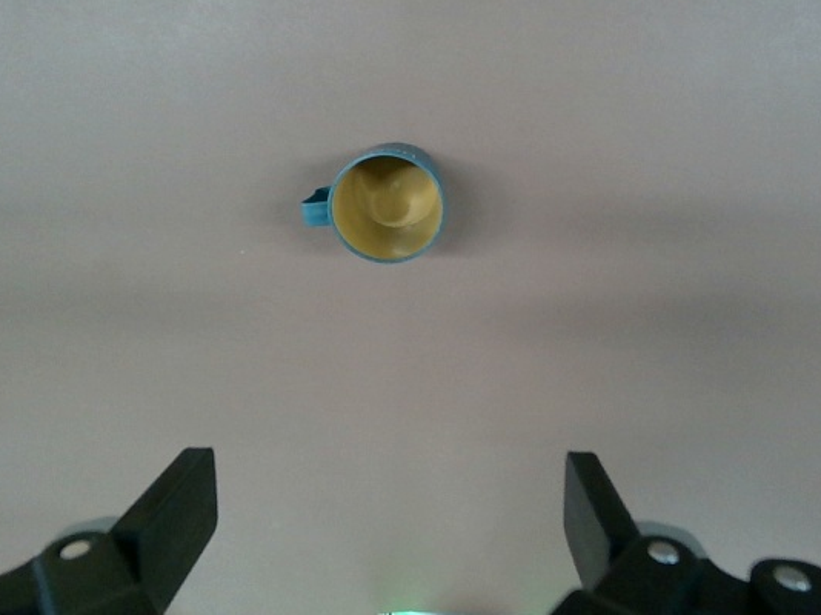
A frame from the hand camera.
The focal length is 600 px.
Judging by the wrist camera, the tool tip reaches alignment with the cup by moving up.
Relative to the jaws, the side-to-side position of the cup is three centimetres left.
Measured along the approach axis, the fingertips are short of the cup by thirty-six centimetres.
